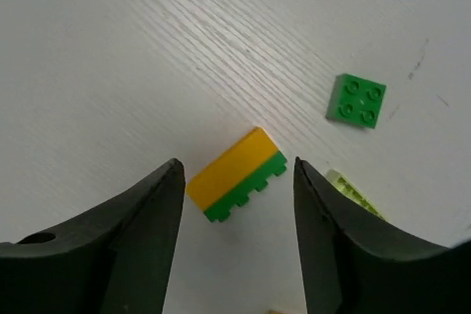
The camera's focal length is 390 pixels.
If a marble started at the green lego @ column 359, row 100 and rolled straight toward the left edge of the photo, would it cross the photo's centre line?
yes
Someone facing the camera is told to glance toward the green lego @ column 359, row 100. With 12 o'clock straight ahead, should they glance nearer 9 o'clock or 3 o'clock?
9 o'clock
